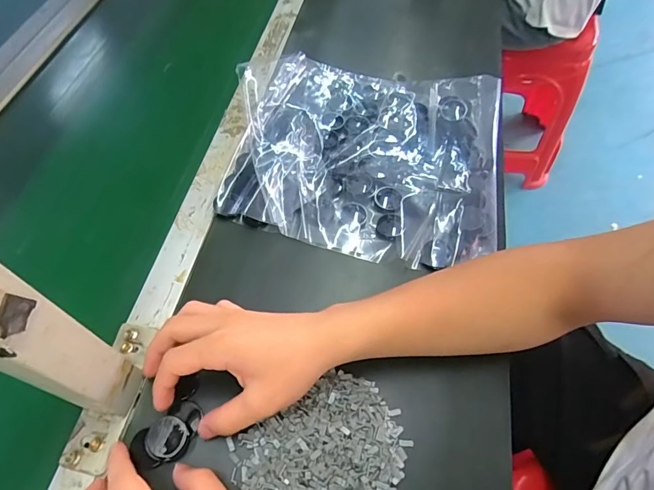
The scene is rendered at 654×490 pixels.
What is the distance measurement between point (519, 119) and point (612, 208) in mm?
415

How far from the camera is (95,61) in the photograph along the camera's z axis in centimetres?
163.0

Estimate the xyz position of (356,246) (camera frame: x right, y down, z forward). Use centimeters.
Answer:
(2.9, 0.2, 43.5)

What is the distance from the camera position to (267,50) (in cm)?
61.2

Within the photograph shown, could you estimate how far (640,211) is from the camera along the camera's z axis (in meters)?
1.308

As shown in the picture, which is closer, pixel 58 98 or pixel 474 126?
pixel 474 126

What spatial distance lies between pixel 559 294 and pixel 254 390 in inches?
9.42

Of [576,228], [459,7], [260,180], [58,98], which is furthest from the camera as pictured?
[58,98]

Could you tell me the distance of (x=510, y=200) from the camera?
1.284 m

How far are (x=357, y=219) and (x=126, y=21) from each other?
161.7cm

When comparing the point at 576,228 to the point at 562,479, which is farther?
the point at 576,228

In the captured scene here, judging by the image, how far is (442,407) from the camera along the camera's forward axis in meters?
0.357

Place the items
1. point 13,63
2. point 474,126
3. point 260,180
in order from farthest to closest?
point 13,63
point 474,126
point 260,180

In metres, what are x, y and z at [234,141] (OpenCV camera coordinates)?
(-0.112, -0.125, 0.509)

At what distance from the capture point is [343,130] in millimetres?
521

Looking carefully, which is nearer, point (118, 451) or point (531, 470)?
point (118, 451)

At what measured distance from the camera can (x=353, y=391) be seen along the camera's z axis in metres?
0.353

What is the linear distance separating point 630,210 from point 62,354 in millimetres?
1500

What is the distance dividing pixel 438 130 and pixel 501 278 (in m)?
0.224

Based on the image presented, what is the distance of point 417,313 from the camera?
0.333 m

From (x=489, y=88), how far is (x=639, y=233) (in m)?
0.275

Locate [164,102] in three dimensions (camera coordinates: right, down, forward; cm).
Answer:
(-71.9, -62.8, 187.0)

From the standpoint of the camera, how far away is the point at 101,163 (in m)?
1.944
